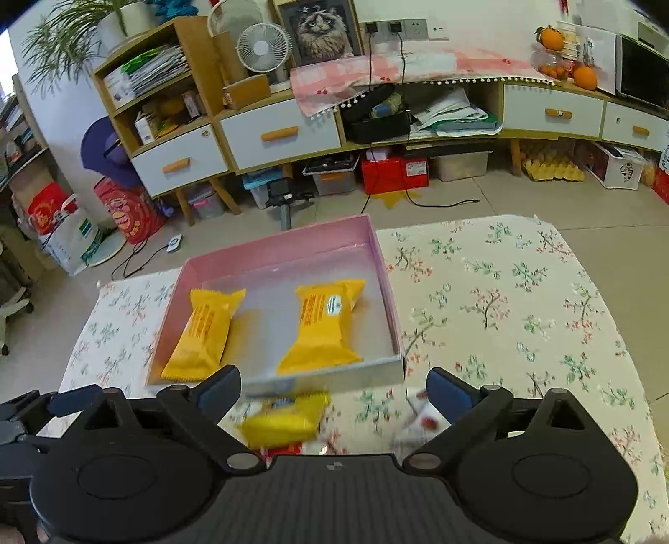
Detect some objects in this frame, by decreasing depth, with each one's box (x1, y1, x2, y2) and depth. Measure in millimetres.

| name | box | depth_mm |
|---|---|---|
| clear plastic storage bin | [188, 189, 225, 219] | 1114 |
| clear plastic storage bin | [313, 171, 356, 196] | 1052 |
| clear plastic storage bin | [243, 167, 283, 209] | 1027 |
| red box | [361, 157, 429, 195] | 976 |
| clear plastic storage bin | [432, 151, 492, 182] | 971 |
| egg tray | [521, 141, 585, 182] | 953 |
| white electric fan | [236, 23, 291, 92] | 736 |
| pink storage box | [147, 216, 404, 397] | 335 |
| yellow snack bag | [161, 289, 246, 382] | 281 |
| yellow snack bag | [277, 280, 365, 375] | 256 |
| yellow snack bag | [238, 393, 330, 449] | 187 |

